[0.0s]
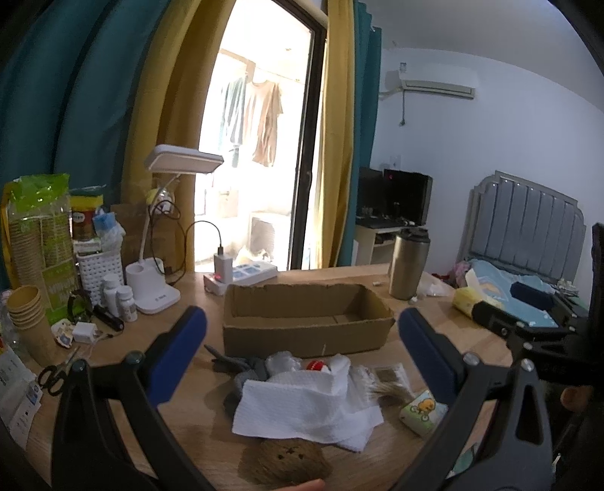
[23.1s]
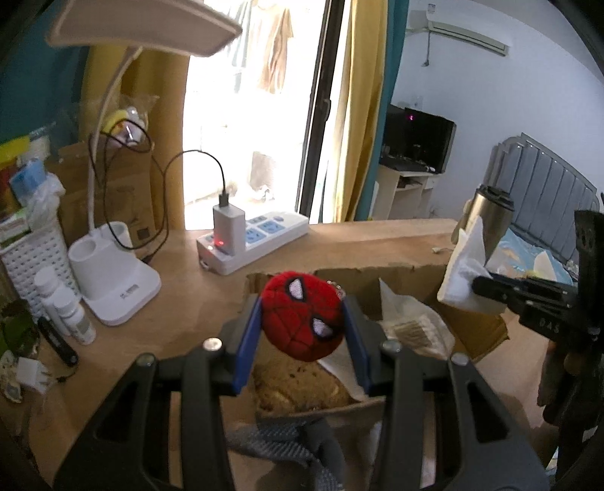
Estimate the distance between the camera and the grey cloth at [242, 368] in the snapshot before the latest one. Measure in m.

0.26 m from the camera.

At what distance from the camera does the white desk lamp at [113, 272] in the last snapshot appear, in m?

About 0.21 m from the camera.

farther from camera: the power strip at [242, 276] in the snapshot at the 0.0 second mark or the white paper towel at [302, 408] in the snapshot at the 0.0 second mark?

The power strip is the farther one.

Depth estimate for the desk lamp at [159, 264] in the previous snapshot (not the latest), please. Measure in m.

Maybe 0.42 m.

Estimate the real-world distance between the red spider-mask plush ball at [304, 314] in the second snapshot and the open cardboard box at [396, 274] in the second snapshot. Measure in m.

It comes to 0.17 m.

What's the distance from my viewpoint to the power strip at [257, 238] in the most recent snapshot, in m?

The depth is 0.33 m.

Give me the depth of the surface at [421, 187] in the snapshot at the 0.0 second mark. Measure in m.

Roughly 1.75 m.

